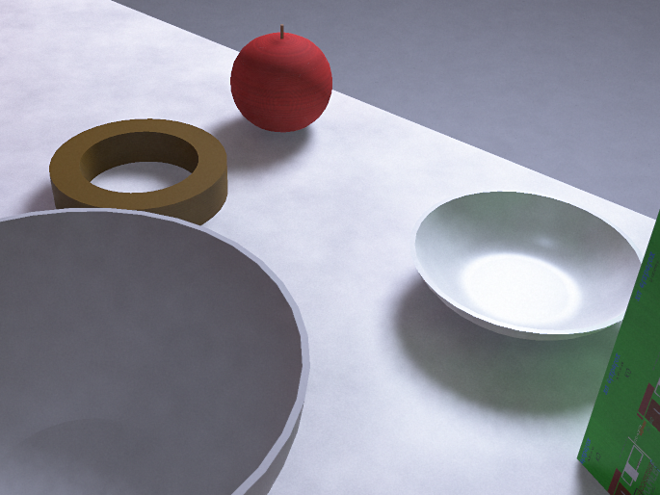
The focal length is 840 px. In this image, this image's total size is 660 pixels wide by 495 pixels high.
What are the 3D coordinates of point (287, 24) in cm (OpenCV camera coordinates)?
(-12.3, -64.7, 244.4)

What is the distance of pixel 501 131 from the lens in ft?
6.525

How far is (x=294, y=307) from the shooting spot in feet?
1.144

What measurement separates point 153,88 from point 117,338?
32.2cm

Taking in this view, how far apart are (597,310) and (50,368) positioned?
29.2cm

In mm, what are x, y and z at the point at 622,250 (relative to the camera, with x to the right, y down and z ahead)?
(171, 2, 491)

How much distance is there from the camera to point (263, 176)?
0.584 metres

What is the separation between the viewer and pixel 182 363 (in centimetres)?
40.6

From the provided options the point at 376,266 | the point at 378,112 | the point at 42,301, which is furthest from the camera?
the point at 378,112

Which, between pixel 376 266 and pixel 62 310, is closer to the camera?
pixel 62 310

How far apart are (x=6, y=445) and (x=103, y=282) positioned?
8.6 cm

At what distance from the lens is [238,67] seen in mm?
601

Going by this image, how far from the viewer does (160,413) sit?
401 millimetres

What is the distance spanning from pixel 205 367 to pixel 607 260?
0.247m

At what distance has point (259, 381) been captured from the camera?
1.226 ft

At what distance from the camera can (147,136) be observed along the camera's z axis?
58.1cm

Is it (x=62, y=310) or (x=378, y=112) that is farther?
(x=378, y=112)

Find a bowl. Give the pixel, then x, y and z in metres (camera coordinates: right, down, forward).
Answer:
[526, 263], at (0.119, 0.010, 0.511)
